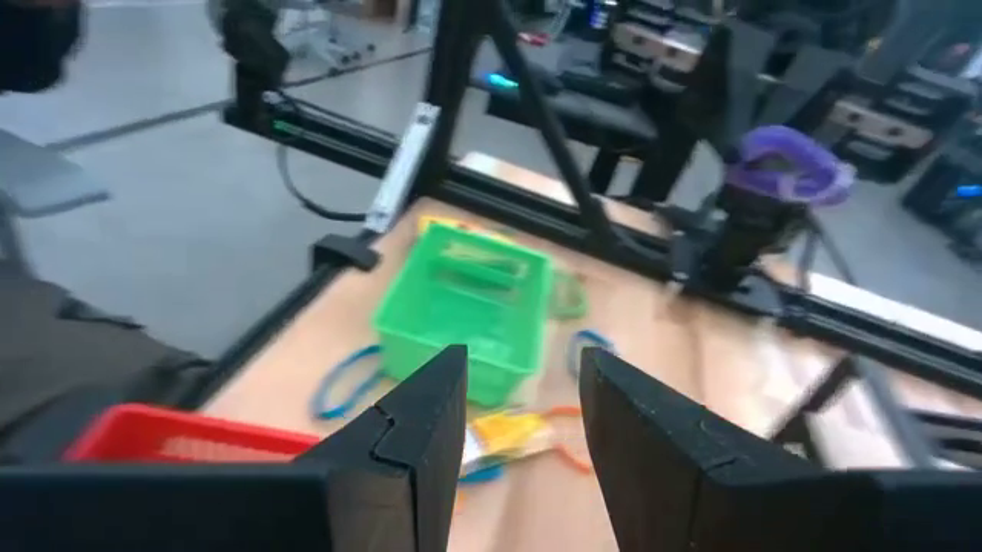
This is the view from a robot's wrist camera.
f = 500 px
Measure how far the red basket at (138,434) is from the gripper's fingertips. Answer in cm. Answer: about 23 centimeters
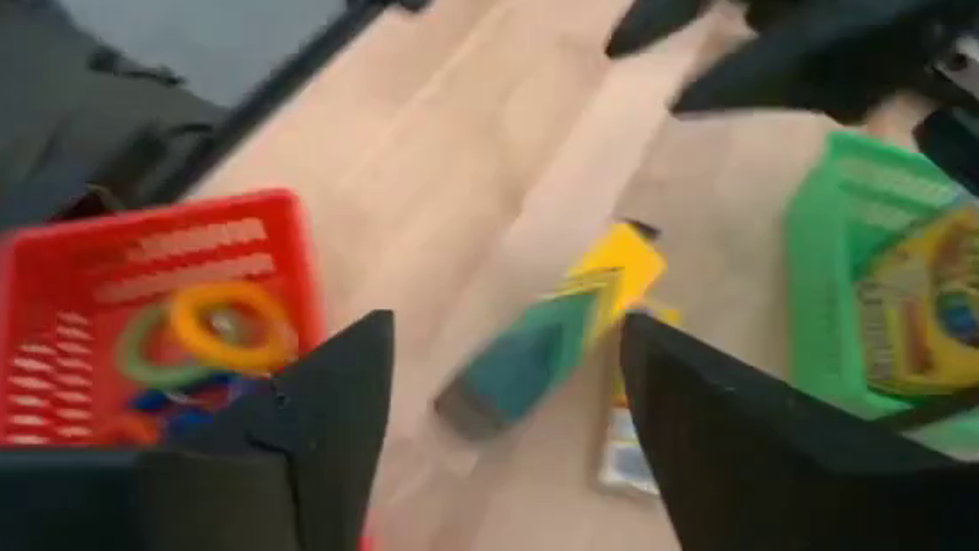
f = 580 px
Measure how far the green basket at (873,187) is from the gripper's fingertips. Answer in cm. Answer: about 29 centimeters
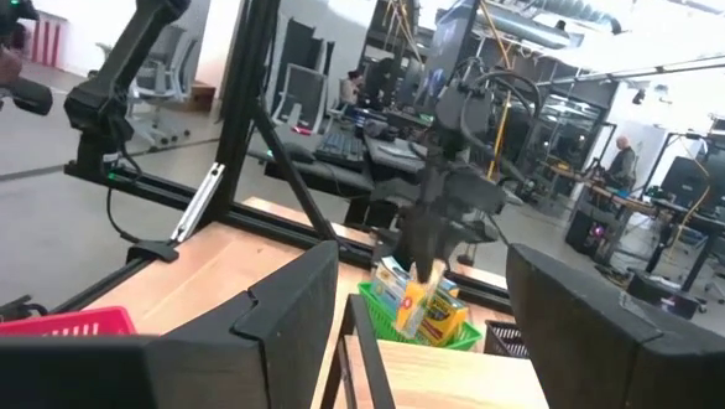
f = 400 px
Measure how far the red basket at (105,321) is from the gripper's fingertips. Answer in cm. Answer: about 38 centimeters
